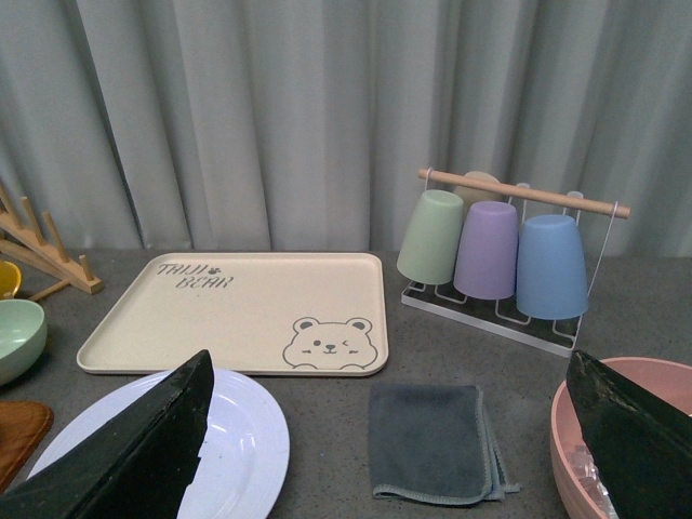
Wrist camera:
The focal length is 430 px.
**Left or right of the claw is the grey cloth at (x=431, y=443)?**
Right, I think.

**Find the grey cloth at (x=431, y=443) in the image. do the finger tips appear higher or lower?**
The finger tips are higher in the image.

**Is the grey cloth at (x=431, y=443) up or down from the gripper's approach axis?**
It's down.

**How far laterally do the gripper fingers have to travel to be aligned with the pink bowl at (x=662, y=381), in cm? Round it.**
From here, 27 cm to the right.

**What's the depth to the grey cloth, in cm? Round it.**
41 cm.

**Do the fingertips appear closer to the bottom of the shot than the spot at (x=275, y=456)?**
No.

